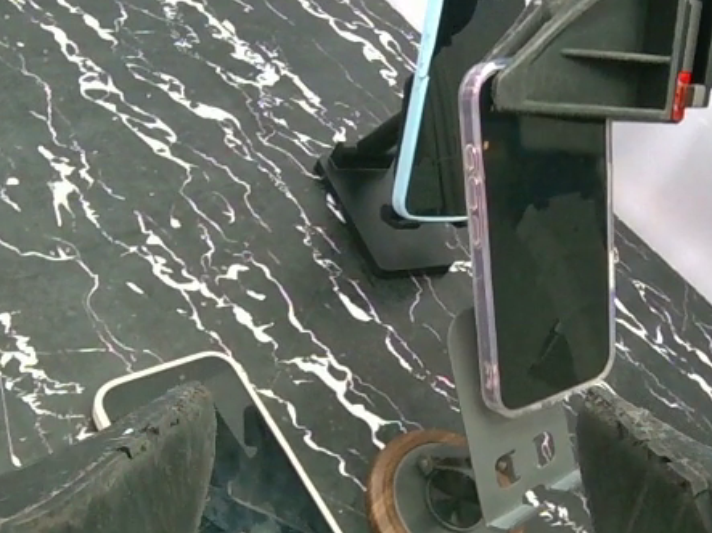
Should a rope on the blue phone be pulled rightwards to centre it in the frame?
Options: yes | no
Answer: no
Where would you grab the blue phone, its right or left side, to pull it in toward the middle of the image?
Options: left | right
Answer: left
